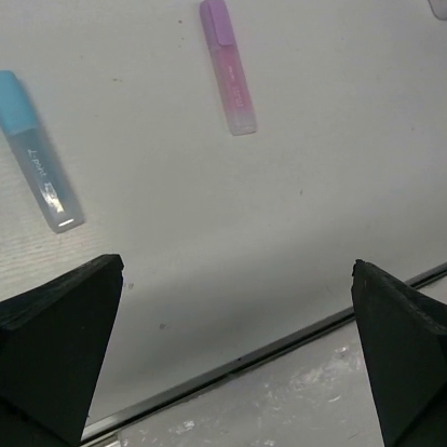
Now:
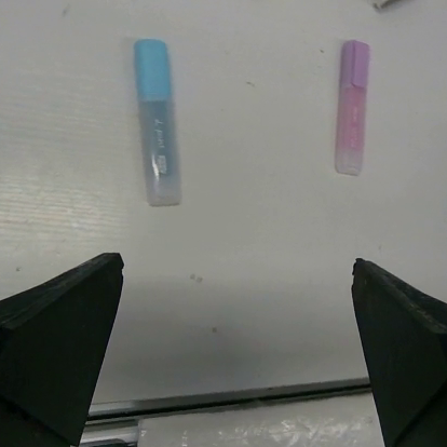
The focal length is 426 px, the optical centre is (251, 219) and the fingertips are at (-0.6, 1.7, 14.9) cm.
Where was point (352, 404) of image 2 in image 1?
[321, 346]
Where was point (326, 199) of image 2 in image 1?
[232, 165]
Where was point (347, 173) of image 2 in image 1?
[243, 133]
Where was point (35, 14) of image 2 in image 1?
out of view
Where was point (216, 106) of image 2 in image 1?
[90, 114]
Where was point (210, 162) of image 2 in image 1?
[102, 171]
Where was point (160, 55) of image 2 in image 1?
[10, 85]
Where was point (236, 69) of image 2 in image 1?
[98, 70]
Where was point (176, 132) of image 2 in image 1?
[58, 154]
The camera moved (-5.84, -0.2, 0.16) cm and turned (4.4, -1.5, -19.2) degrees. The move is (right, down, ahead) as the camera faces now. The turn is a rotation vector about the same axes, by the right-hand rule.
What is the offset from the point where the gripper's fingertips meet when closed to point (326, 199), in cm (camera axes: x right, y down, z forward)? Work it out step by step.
Same point in image 1: (232, 165)
Lens distortion: small
With the camera's turn undone = (232, 165) rotated by (-4.4, 1.5, 19.2) degrees = (256, 196)
Parallax in x = 256 - 326 = -70 px
Pixels from centre = 256 - 251 = 5 px
Depth = (focal length * move right - pixels from centre * move ahead) / parallax = (426 * (-5.84) - 5 * 0.16) / (-70) = (-2487.84 - 0.8) / (-70) = -2488.64 / (-70) = 35.6 cm
Right of the camera = (x - centre x) * depth / focal length = (326 - 251) * 35.6 / 426 = 6.3 cm
Down from the camera = (y - centre y) * depth / focal length = (199 - 219) * 35.6 / 426 = -1.7 cm
From the fingertips = (right, down, depth) - fingertips = (6.3, -1.7, 35.6) - (-0.6, 1.7, 14.9) = (6.9, -3.4, 20.7) cm
Between the fingers? no
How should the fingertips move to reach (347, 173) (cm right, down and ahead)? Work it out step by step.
Same point in image 1: (243, 133)
Lens distortion: small
With the camera's turn undone = (243, 133) rotated by (-4.4, 1.5, 19.2) degrees = (277, 170)
Parallax in x = 277 - 347 = -70 px
Pixels from centre = 277 - 251 = 26 px
Depth = (focal length * move right - pixels from centre * move ahead) / parallax = (426 * (-5.84) - 26 * 0.16) / (-70) = (-2487.84 - 4.16) / (-70) = -2492 / (-70) = 35.6 cm
Right of the camera = (x - centre x) * depth / focal length = (347 - 251) * 35.6 / 426 = 8.0 cm
Down from the camera = (y - centre y) * depth / focal length = (173 - 219) * 35.6 / 426 = -3.8 cm
From the fingertips = (right, down, depth) - fingertips = (8.0, -3.8, 35.6) - (-0.6, 1.7, 14.9) = (8.6, -5.5, 20.7) cm
Between the fingers? no
